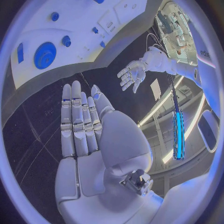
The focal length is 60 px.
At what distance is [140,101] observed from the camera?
1.076 meters

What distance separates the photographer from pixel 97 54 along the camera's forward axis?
318mm

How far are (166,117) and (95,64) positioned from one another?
3.399 metres

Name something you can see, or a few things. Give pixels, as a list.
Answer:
- gear [44,54]

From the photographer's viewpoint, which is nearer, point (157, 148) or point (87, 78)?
point (87, 78)

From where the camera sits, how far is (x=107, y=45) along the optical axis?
293 millimetres

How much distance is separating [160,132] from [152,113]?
2.181 feet

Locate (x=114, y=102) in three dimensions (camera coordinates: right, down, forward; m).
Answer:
(0.073, -0.121, 1.030)

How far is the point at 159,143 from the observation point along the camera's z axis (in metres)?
2.105

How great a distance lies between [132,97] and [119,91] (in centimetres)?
24.2

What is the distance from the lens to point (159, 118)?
2.686 meters

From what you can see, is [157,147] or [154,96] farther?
[157,147]

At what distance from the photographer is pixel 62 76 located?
0.216 metres

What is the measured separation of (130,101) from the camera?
41.60 inches

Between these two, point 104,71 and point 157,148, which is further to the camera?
point 157,148

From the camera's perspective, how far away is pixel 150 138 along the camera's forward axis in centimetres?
253.0

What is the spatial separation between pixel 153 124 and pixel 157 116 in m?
0.430

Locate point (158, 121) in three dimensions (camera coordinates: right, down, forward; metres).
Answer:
(2.394, 0.391, 2.541)
